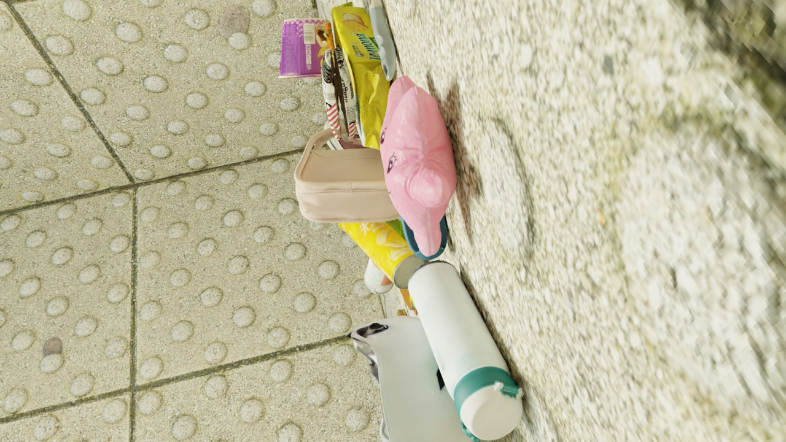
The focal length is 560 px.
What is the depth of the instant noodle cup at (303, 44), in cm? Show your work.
Edges: (305, 18), (305, 77)
True size: about 10.4 cm
Size in the image = 77 - 18 = 59 px
Depth = focal length * true size / size in the image = 560 * 10.4 / 59 = 98.7 cm
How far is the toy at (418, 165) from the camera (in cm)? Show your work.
Edges: (402, 75), (435, 254)
True size: about 19.2 cm
Size in the image = sqrt((435 - 402)^2 + (254 - 75)^2) = 182 px
Depth = focal length * true size / size in the image = 560 * 19.2 / 182 = 59.1 cm
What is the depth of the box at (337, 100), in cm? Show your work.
Edges: (331, 49), (346, 141)
True size: about 14.6 cm
Size in the image = sqrt((346 - 331)^2 + (141 - 49)^2) = 93 px
Depth = focal length * true size / size in the image = 560 * 14.6 / 93 = 87.9 cm
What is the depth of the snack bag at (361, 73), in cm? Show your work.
Edges: (343, 4), (378, 148)
True size: about 25.2 cm
Size in the image = sqrt((378 - 343)^2 + (148 - 4)^2) = 148 px
Depth = focal length * true size / size in the image = 560 * 25.2 / 148 = 95.4 cm
